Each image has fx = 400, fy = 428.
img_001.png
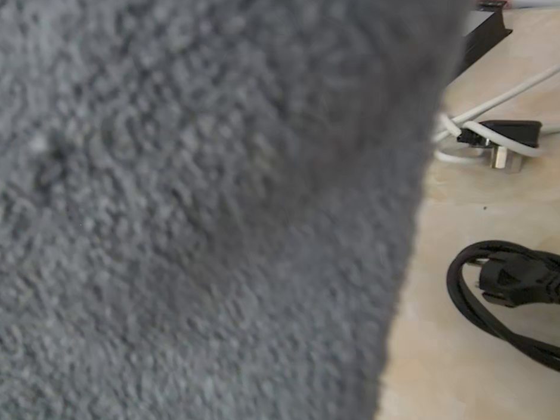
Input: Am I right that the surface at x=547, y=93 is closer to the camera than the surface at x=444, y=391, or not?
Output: no
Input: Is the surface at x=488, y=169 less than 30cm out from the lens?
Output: no
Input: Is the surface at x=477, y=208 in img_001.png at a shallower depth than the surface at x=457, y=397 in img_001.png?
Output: no
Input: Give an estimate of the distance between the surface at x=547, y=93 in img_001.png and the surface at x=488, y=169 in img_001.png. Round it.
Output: approx. 9cm
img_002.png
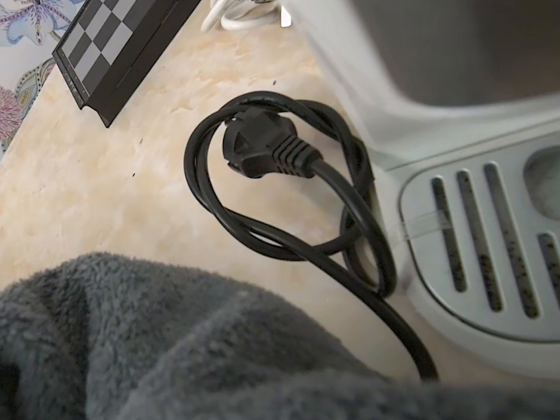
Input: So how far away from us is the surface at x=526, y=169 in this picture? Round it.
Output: approx. 19cm
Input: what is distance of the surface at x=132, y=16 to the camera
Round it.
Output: approx. 37cm
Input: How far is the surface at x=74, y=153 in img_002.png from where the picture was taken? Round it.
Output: approx. 42cm
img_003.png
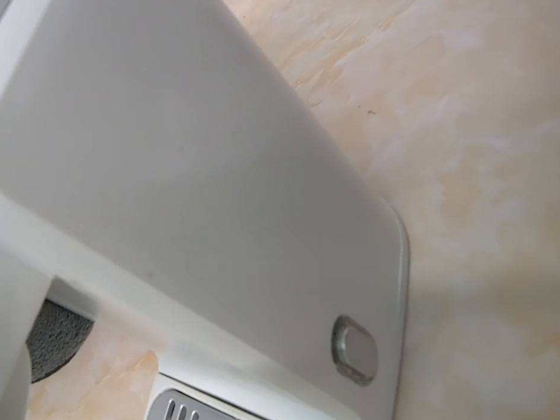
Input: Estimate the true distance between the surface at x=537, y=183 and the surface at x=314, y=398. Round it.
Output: approx. 13cm
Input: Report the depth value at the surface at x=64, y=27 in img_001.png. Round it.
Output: approx. 4cm
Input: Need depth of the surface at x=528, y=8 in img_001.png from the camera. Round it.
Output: approx. 60cm
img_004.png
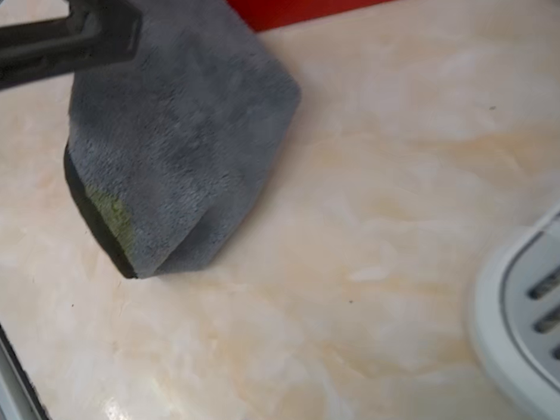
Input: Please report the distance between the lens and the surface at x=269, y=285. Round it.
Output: approx. 23cm
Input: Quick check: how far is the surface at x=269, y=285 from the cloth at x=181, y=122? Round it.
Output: approx. 10cm
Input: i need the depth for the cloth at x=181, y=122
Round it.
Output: approx. 20cm
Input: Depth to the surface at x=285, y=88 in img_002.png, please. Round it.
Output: approx. 29cm
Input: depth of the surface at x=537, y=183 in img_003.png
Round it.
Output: approx. 21cm
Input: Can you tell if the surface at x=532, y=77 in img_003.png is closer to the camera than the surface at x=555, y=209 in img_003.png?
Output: no
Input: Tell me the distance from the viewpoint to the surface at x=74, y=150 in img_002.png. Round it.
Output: approx. 42cm
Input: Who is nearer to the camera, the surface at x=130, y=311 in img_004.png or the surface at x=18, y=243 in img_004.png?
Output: the surface at x=130, y=311 in img_004.png
